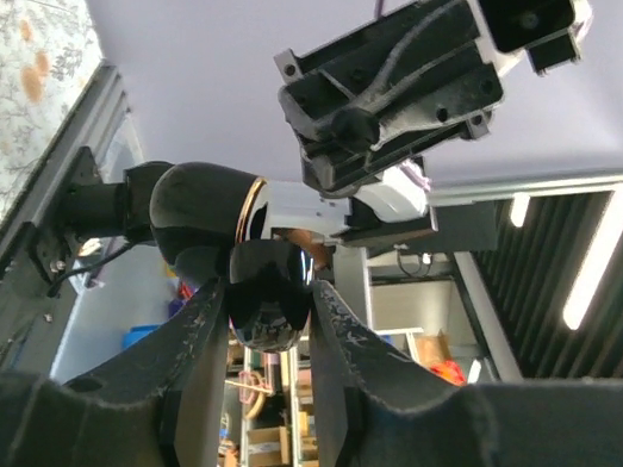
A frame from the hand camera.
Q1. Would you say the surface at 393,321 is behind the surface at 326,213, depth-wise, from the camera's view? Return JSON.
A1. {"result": true}

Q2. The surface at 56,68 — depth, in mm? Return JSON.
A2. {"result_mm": 578}

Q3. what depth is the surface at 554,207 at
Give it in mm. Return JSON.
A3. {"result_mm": 3810}

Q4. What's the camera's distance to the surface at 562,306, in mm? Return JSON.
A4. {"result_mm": 3859}

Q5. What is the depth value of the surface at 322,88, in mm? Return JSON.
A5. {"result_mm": 251}

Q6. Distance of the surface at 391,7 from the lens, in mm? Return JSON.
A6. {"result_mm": 756}

